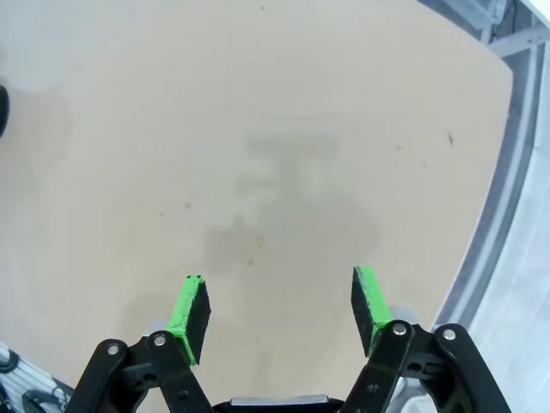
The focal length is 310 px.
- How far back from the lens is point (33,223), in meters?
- It's about 0.276 m away.
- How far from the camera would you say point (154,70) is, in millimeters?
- That's 267 mm.
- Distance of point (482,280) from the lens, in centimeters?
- I'd say 105.4 cm.
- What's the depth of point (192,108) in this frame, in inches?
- I'd say 10.9 in.
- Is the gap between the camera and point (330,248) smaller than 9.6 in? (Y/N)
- N.
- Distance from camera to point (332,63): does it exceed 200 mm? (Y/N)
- Y.
